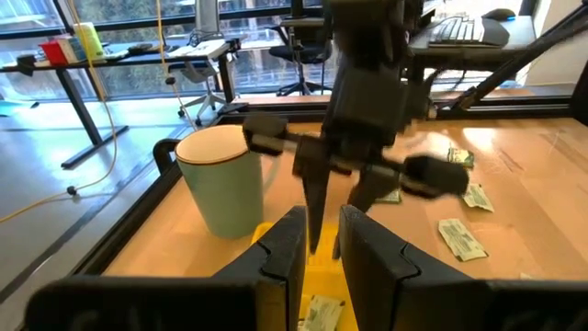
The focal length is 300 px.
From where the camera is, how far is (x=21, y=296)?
4.296ft

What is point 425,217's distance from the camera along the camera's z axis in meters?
0.374

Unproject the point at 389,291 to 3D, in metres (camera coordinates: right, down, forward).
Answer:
(0.020, 0.026, 0.063)

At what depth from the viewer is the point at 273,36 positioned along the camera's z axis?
118.19 inches

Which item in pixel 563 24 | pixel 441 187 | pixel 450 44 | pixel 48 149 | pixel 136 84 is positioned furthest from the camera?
pixel 136 84

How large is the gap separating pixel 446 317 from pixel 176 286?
3.7 cm

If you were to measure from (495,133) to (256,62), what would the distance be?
9.550ft

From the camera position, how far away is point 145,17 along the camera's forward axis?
2.871m

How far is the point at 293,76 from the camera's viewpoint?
10.408ft

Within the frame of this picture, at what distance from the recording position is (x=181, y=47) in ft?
6.246

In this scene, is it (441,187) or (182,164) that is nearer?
(441,187)

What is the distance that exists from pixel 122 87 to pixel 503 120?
11.775 ft

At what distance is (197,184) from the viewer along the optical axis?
1.062 feet

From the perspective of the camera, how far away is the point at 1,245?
1585 millimetres

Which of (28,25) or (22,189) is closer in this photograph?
(22,189)

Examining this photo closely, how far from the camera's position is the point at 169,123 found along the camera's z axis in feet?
9.195

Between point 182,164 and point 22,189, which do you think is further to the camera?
point 22,189

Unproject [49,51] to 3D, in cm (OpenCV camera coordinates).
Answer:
(-143.1, -68.0, 170.1)

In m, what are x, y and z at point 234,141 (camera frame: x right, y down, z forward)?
(-0.070, -0.032, 0.339)

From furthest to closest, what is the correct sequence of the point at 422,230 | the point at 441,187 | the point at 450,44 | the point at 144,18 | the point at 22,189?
1. the point at 144,18
2. the point at 22,189
3. the point at 450,44
4. the point at 422,230
5. the point at 441,187

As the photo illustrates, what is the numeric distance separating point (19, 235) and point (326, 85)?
8.191 ft

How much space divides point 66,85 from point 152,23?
44.77 inches

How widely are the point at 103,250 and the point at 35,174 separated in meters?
2.521
